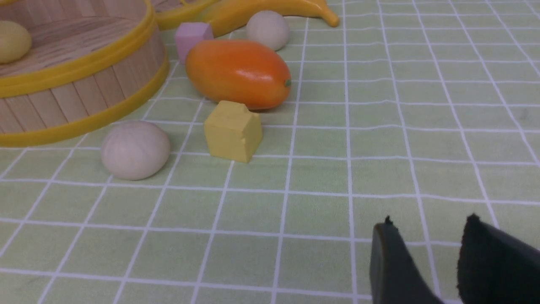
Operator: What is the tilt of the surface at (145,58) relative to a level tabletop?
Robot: 87°
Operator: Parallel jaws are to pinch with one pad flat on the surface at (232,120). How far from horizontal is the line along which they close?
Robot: 87°
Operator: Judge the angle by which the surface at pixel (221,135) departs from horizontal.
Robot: 89°
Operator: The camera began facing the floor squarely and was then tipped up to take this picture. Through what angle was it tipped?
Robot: 48°
